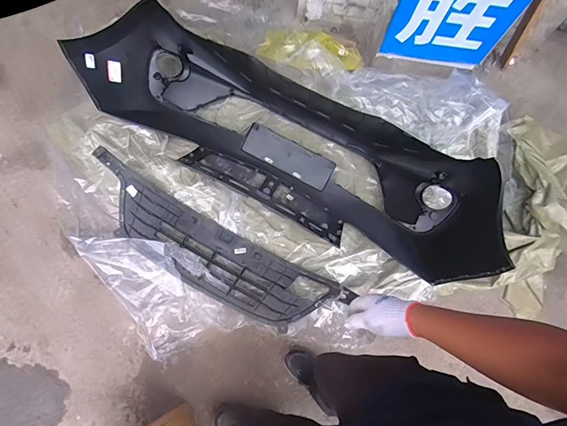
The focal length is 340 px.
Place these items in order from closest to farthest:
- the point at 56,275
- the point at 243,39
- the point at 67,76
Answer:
1. the point at 56,275
2. the point at 67,76
3. the point at 243,39

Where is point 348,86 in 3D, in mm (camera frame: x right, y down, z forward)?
(330, -637, 1702)

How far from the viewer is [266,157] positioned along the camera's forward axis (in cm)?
160.0

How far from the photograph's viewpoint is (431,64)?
1.69 metres

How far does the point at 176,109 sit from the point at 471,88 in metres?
1.37

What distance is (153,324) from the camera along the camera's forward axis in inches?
54.28

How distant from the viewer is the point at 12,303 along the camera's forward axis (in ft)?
4.32

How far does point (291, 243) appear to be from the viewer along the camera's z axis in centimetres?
151.0

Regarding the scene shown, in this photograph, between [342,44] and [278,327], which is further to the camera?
[342,44]

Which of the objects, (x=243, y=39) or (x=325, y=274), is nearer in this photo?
(x=325, y=274)

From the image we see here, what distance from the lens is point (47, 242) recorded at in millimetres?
1378

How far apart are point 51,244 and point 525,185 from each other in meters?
2.07

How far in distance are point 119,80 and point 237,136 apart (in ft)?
1.71

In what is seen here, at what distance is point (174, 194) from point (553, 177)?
1709 millimetres

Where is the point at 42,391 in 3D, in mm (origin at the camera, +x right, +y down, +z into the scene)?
(-881, 653, 1271)

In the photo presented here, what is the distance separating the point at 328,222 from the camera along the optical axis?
1.50 metres

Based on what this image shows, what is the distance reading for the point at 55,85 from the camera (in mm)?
1540

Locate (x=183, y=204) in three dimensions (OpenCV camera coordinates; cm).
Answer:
(-43.9, -3.8, 150.2)

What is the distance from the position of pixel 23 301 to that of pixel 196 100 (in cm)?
107.5

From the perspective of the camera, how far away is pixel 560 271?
1.54 m

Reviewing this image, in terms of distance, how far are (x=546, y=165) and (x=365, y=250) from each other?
986 mm

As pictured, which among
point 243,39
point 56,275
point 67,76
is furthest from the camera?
point 243,39
